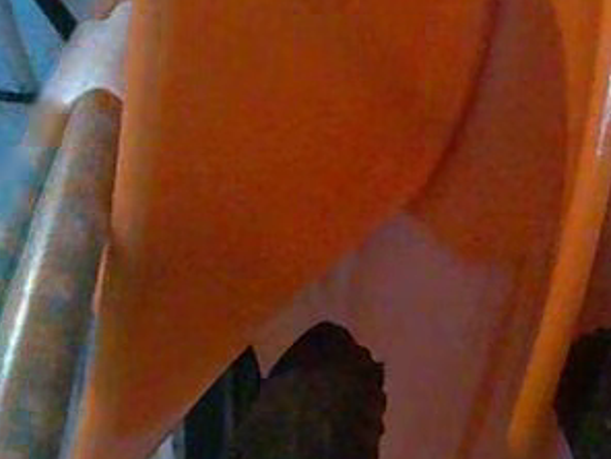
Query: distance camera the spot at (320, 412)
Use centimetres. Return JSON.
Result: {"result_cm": 7.9}
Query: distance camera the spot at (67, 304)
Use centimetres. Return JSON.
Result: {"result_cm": 8.4}
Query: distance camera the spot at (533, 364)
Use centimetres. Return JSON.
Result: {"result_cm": 9.7}
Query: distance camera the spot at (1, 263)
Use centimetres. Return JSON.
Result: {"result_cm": 8.9}
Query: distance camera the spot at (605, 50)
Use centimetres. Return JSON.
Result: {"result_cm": 8.9}
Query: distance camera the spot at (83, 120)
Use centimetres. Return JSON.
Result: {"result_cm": 9.5}
